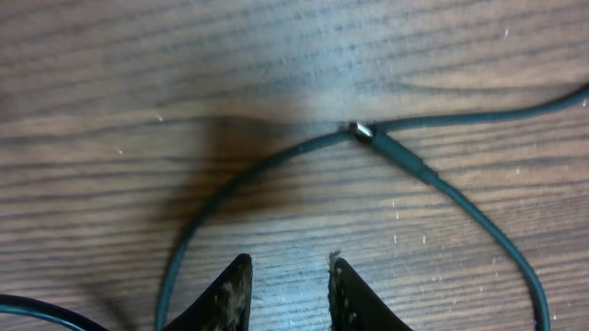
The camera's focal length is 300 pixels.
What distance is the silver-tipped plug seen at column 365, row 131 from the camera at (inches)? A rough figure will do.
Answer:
5 inches
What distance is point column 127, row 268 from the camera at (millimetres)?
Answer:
118 millimetres
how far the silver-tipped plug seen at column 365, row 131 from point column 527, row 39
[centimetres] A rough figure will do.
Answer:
7 centimetres
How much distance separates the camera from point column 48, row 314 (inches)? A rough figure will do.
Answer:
4 inches
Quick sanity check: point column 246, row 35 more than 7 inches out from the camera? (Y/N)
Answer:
N
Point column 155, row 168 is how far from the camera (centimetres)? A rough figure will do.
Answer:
11 centimetres
